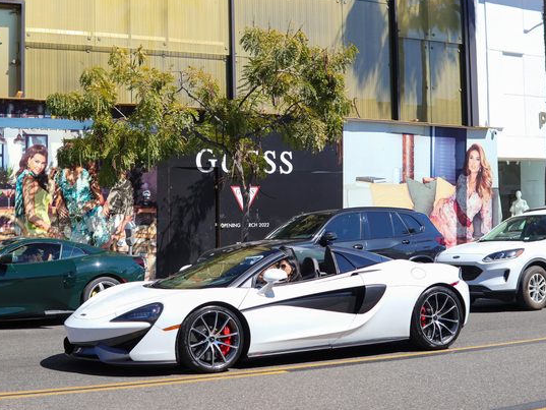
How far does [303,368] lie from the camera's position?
21.5ft

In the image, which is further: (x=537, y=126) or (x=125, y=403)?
(x=537, y=126)

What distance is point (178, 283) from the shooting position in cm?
692

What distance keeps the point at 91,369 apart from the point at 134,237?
9932mm

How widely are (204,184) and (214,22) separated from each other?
4550 mm

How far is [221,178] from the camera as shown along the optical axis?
16.8m

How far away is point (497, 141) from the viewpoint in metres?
21.6

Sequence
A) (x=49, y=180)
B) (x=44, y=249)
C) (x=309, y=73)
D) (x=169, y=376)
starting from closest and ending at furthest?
(x=169, y=376) → (x=44, y=249) → (x=309, y=73) → (x=49, y=180)

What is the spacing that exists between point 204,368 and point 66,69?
39.8ft

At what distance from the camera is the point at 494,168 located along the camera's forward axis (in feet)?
70.4

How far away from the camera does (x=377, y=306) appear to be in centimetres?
699

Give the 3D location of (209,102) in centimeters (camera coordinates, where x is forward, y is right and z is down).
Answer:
(1381, -135, -219)

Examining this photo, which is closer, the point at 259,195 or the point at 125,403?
the point at 125,403

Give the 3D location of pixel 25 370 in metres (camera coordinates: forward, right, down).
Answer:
(6.61, -2.54, 1.71)

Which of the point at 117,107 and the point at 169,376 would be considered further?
the point at 117,107

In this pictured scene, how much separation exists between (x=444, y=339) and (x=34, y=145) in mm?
11472

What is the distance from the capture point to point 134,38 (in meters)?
16.9

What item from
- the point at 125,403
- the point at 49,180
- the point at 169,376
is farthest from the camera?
the point at 49,180

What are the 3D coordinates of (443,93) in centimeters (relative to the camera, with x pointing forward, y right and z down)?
(2105, 552, -362)

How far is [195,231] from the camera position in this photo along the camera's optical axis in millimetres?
16929

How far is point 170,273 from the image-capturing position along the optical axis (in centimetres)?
1665

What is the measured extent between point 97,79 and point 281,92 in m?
3.93

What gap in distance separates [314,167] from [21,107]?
7891mm
